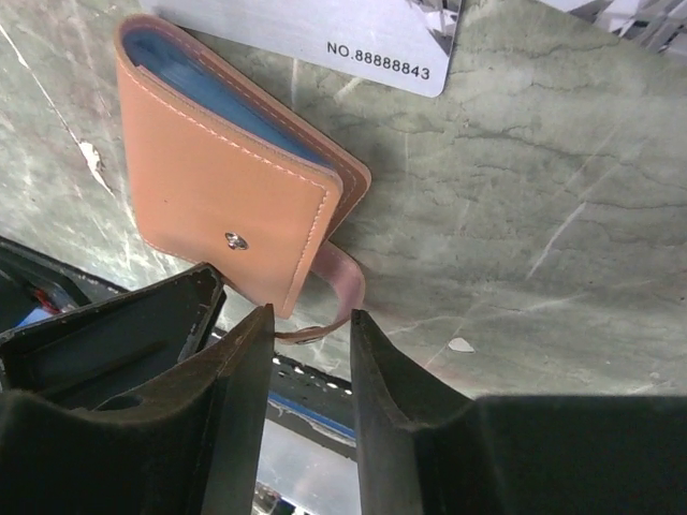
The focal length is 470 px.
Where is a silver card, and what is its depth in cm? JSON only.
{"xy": [381, 40], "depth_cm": 9.9}
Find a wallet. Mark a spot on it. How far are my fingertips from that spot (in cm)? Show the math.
Where the fingertips would meet: pixel (310, 314), depth: about 14.9 cm
Wallet: pixel (248, 187), depth: about 12.8 cm
Ahead = object depth - fingertip depth = 12.8 - 14.9 = -2.1 cm
Right of the fingertips: about -1.6 cm
Down from the fingertips: about -3.7 cm
Straight-line distance = sqrt(ahead^2 + right^2 + down^2) = sqrt((-2.1)^2 + (-1.6)^2 + (-3.7)^2) = 4.5 cm
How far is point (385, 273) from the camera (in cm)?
16.1
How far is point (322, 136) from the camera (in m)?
0.127
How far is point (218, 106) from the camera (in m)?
0.122
